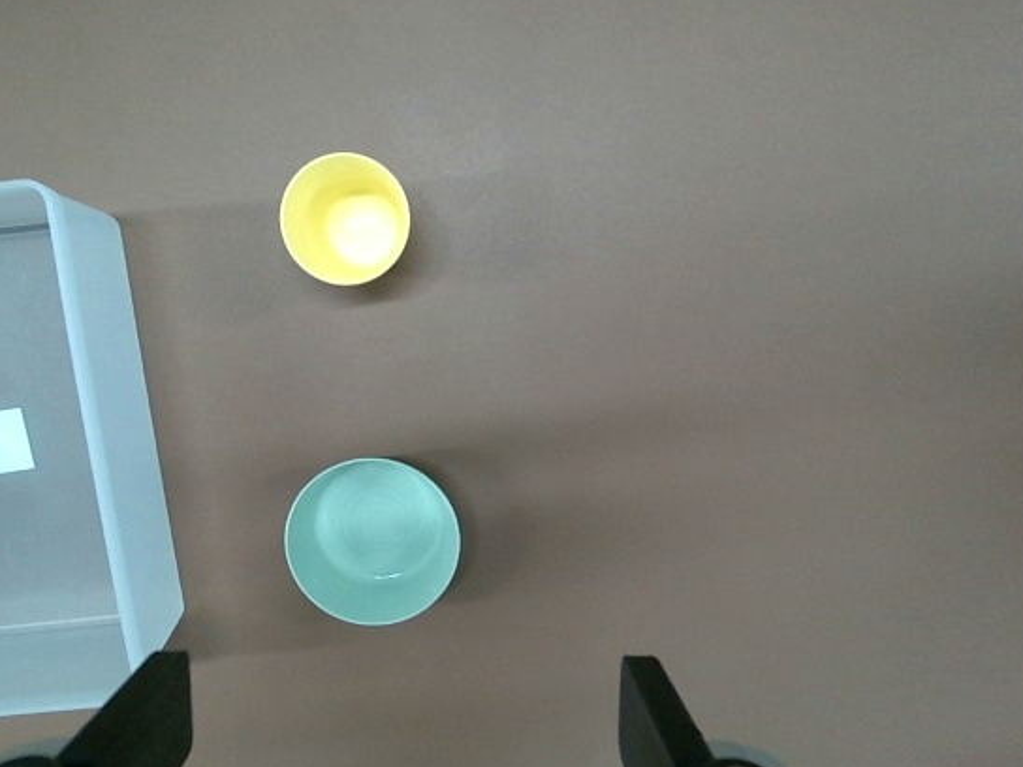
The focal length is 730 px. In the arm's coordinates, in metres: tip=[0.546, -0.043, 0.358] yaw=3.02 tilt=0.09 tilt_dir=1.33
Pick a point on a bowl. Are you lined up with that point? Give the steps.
Bowl: at (371, 538)
Going straight down, the gripper lands at: (446, 392)
Gap right in the picture ≈ -0.057 m
Gap up in the picture ≈ -0.106 m
Picture right, in the arm's axes = (cos(yaw), sin(yaw)) = (cos(3.02), sin(3.02)) = (-0.993, 0.121)
Picture up, in the arm's axes = (-sin(yaw), cos(yaw)) = (-0.121, -0.993)
Move = gap right × picture right + gap up × picture up = -0.057 × (-0.993, 0.121) + (-0.106) × (-0.121, -0.993) = (0.069, 0.098) m
Goal = tip + move = (0.546, -0.043) + (0.069, 0.098) = (0.615, 0.055) m
Length of the move = √(0.069² + 0.098²) = 0.120 m
Lined up (within 0.02 m)? 0.120 ≥ 0.02, so no
